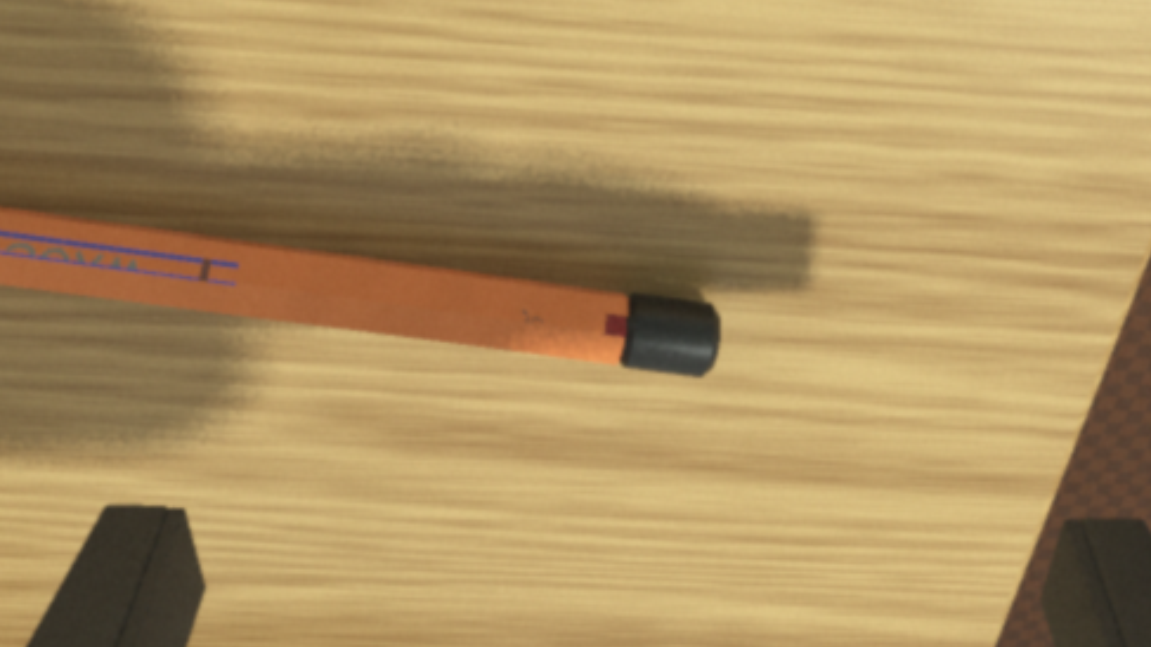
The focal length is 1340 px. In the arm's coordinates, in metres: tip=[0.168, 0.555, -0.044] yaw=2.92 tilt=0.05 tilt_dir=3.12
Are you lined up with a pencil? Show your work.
Pencil: pixel (287, 284)
Spot straight below the gripper: (609, 270)
Error right in the image ≈ -0.035 m
Error up in the image ≈ 0.003 m
Image right, in the arm's axes = (cos(yaw), sin(yaw)) = (cos(2.92), sin(2.92)) = (-0.976, 0.220)
Image up, in the arm's axes = (-sin(yaw), cos(yaw)) = (-0.220, -0.976)
Move = error right × image right + error up × image up = -0.035 × (-0.976, 0.220) + 0.003 × (-0.220, -0.976) = (0.034, -0.011) m
New position = tip + move = (0.168, 0.555) + (0.034, -0.011) = (0.202, 0.544) m
Length of the move = √(0.034² + (-0.011)²) = 0.036 m
Lined up (within 0.02 m)? 0.036 ≥ 0.02, so no
